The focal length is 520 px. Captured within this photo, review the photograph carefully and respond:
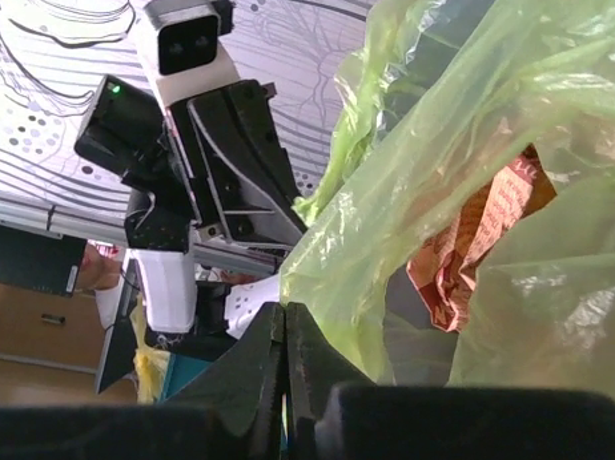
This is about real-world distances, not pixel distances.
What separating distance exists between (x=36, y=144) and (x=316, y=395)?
82.4cm

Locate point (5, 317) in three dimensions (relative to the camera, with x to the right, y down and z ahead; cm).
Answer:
(-221.4, 63.9, 365.1)

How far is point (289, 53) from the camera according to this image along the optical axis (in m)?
0.769

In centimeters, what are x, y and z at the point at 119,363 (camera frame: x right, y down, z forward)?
(-41.7, 29.6, 111.4)

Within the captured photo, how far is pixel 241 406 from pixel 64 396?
13.048 ft

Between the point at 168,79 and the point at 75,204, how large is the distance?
0.614m

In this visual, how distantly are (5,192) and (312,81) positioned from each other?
1.699 ft

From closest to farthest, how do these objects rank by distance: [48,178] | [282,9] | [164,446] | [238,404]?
[164,446] < [238,404] < [282,9] < [48,178]

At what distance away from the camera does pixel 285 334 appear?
0.115 m

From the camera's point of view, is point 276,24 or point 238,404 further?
point 276,24

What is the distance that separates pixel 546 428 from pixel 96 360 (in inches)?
162.76

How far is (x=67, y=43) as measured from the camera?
701 millimetres

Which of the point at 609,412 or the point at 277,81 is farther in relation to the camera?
the point at 277,81

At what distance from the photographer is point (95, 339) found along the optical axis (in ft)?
12.542

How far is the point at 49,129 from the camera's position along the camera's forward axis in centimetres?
76.3

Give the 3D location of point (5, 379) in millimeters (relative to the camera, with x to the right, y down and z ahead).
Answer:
(-2072, 1028, 3398)

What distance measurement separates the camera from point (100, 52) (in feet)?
2.351

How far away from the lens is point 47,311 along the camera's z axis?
3805 mm

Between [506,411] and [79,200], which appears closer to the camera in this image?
[506,411]

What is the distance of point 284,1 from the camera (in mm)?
728

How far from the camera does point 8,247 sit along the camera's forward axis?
3.103ft

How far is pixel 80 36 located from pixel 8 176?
0.844ft

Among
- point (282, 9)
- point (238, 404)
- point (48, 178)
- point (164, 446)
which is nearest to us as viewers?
point (164, 446)
